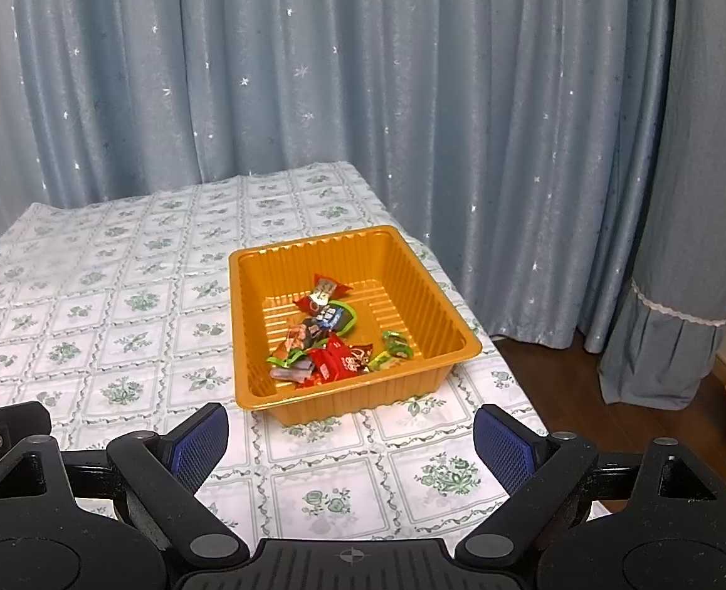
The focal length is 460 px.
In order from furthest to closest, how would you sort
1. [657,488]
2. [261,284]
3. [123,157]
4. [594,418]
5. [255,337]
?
1. [594,418]
2. [123,157]
3. [261,284]
4. [255,337]
5. [657,488]

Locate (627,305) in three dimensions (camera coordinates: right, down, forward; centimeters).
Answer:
(82.3, 3.0, 129.5)

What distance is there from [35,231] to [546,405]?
4.906 ft

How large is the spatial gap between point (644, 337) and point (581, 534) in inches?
55.85

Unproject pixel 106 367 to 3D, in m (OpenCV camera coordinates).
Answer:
(-0.303, 0.086, 0.492)

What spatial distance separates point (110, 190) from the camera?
0.996 meters

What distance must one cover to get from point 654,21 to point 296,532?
1383mm

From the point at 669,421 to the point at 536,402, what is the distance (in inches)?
19.36

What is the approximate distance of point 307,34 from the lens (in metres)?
0.874

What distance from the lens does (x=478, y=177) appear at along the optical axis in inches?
43.63

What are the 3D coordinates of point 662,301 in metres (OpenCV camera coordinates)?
(0.865, 0.018, 1.157)

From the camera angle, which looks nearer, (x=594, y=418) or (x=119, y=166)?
(x=119, y=166)

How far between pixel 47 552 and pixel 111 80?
43.77 inches

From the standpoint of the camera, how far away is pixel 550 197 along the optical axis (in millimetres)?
1307

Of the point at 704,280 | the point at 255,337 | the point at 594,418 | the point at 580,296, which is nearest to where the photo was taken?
the point at 255,337

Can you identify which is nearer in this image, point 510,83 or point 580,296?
point 510,83

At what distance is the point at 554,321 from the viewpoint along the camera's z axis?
152.3 centimetres

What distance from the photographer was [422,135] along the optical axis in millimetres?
1120

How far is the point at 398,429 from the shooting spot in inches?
16.28

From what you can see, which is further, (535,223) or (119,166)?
(535,223)

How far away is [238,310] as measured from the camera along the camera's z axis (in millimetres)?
474

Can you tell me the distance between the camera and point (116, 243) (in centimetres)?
75.2

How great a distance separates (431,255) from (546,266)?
0.902m
